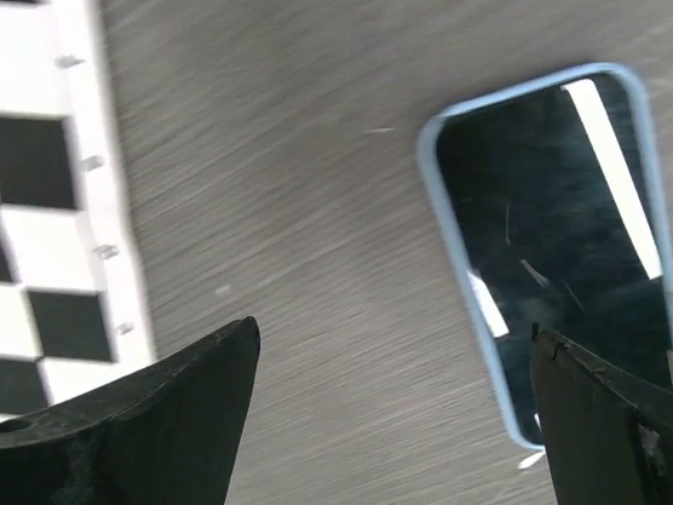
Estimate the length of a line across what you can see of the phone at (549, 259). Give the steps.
Physical size ~ 8.0 cm
Opposite edges: (460, 288), (667, 223)
Size in pixels = sqrt((667 - 460)**2 + (288 - 223)**2) = 217 px
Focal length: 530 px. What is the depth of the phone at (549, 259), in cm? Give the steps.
Distance from the camera = focal length * physical size / size in pixels = 530 * 8.0 / 217 = 19.5 cm
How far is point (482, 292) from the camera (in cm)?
20.6
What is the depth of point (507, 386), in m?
0.222
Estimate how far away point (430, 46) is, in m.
0.182
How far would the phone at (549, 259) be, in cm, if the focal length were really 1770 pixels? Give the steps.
Distance from the camera = focal length * physical size / size in pixels = 1770 * 8.0 / 217 = 65.3 cm
